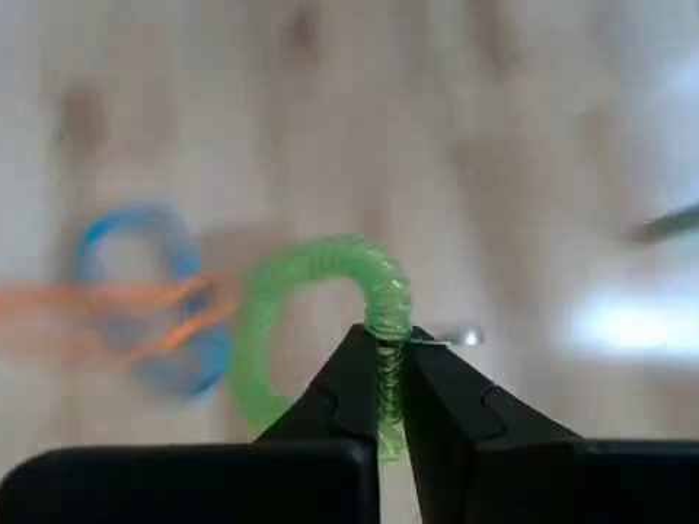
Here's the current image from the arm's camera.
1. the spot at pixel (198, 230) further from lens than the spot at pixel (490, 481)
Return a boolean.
True
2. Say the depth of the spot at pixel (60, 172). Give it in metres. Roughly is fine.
0.18 m.
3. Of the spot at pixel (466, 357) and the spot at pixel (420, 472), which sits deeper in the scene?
The spot at pixel (466, 357).
